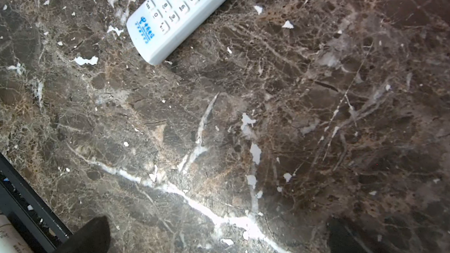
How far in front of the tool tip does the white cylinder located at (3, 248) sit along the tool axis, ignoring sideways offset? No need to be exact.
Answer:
0.07 meters
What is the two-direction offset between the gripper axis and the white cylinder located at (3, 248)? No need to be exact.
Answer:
0.20 meters left, 0.12 meters down
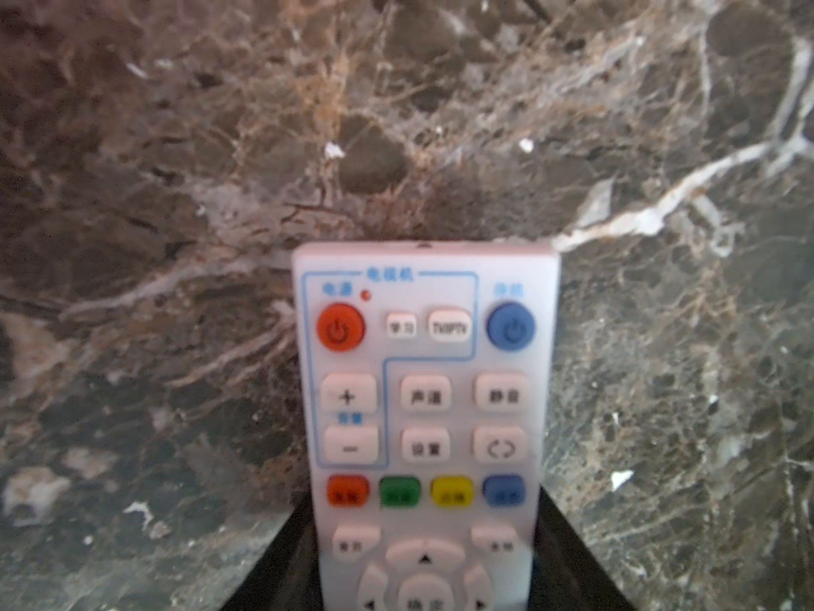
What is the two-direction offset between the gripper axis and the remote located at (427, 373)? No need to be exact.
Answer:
0.00 meters right, 0.05 meters up
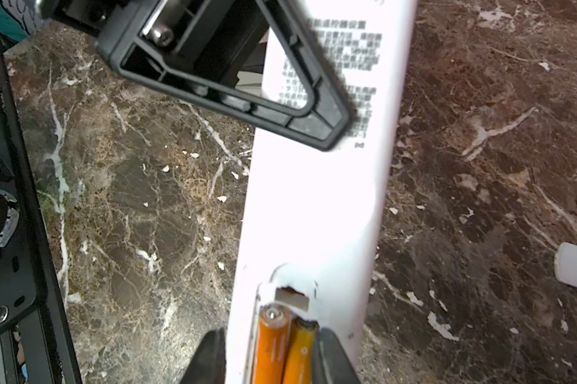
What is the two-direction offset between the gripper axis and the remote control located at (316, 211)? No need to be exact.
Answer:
0.02 meters right, 0.01 meters up
